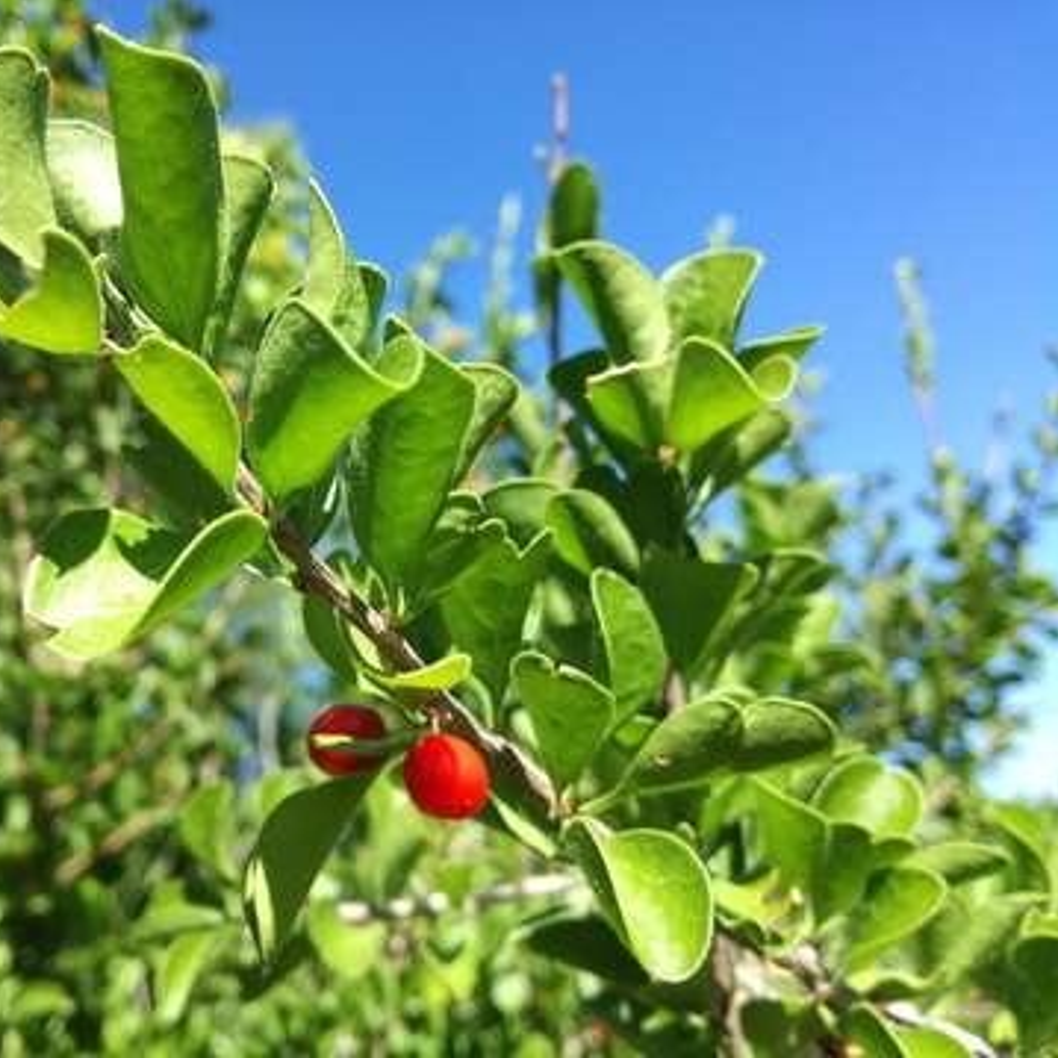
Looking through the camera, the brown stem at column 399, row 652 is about 137 millimetres away.
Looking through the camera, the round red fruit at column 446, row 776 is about 137 millimetres away.
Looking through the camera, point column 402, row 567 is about 135 millimetres away.
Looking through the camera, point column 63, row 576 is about 124 millimetres away.
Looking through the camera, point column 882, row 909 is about 159 millimetres away.
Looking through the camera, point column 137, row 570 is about 127 millimetres away.
